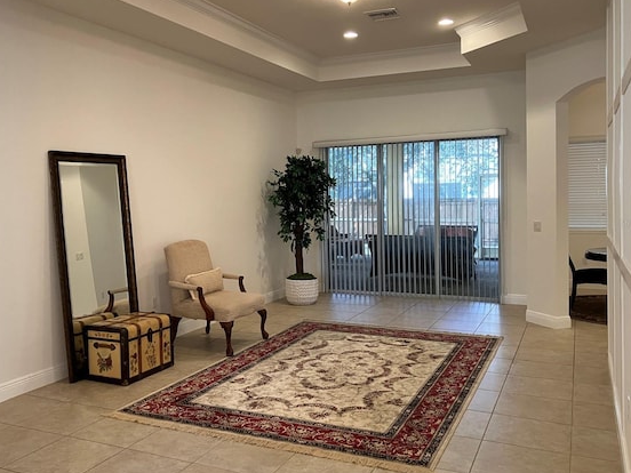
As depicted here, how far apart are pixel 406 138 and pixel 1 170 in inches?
205

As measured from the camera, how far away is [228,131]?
269 inches

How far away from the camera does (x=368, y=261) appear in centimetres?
834

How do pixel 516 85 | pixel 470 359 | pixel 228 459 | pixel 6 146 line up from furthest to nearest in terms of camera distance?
pixel 516 85 → pixel 470 359 → pixel 6 146 → pixel 228 459

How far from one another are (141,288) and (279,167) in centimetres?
312

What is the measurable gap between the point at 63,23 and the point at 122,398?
9.77ft

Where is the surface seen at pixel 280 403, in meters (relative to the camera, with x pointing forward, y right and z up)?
(4.02, -0.24, -1.15)

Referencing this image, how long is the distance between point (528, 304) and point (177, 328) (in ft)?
12.3

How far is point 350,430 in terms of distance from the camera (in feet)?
11.7

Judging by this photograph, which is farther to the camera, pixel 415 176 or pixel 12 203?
pixel 415 176

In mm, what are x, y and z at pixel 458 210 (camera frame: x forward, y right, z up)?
(7792, 1905, 344)

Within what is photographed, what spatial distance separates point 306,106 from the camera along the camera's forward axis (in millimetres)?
8473

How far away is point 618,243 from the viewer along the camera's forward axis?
10.5 ft

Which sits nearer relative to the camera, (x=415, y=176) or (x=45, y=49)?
(x=45, y=49)

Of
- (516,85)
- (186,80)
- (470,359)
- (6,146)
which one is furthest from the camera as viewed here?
(516,85)

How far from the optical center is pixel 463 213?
25.5 ft

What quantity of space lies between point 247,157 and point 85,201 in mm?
2790

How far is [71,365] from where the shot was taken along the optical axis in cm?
448

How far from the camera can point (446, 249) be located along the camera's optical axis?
25.9ft

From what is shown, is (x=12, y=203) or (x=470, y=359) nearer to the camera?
(x=12, y=203)

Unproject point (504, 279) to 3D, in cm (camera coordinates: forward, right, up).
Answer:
(757, 243, -55)

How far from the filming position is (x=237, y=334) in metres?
6.02

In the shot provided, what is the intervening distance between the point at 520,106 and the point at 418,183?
1.61 metres
